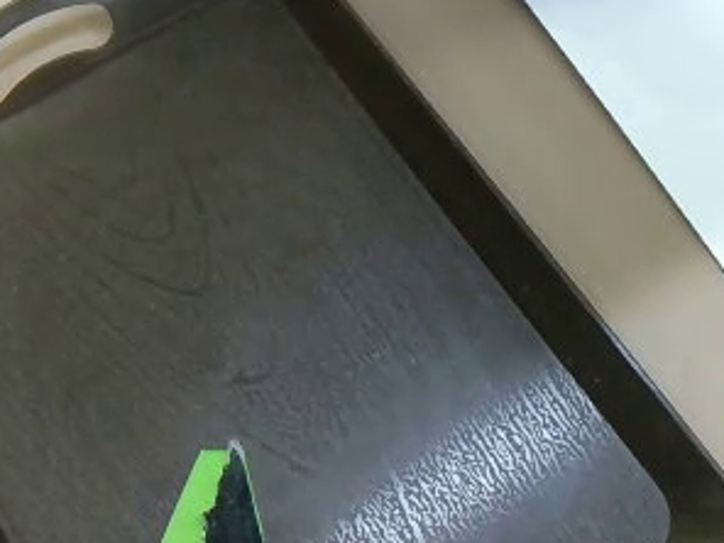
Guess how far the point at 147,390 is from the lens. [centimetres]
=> about 38.6 centimetres
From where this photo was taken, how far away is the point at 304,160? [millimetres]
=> about 422 millimetres
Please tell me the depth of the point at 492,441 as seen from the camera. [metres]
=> about 0.385 metres
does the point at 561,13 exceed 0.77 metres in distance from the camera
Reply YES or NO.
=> NO
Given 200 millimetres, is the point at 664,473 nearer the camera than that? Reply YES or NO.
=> NO
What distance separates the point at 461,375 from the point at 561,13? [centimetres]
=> about 20.9 centimetres
